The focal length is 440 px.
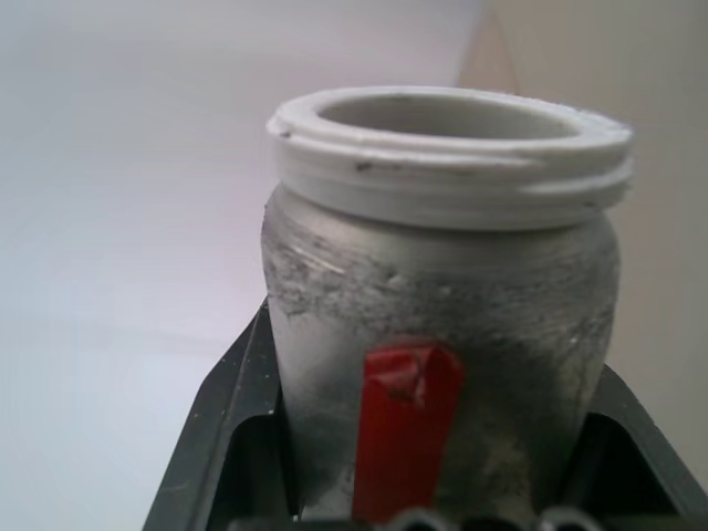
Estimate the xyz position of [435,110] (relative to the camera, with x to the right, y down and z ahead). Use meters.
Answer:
(0.012, -0.025, 0.068)

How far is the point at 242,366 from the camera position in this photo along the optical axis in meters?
0.067

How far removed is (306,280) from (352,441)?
0.88 inches

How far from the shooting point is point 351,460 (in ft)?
0.193

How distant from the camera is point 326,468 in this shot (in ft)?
0.203

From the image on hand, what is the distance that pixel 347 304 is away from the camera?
0.179ft

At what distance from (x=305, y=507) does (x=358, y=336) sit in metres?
0.032

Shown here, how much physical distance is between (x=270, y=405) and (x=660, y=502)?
0.173ft

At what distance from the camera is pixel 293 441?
0.064 m

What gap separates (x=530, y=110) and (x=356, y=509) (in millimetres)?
66

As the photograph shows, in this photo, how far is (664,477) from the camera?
2.24 inches

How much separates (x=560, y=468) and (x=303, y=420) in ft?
0.127

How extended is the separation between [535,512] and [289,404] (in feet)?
0.133

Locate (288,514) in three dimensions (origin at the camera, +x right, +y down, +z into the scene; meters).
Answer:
(-0.010, 0.038, 0.066)

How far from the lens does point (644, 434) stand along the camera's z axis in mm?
61

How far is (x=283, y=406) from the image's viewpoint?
63 mm

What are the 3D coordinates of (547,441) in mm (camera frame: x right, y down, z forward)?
(27, 24, 60)

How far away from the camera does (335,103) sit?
2.54 inches
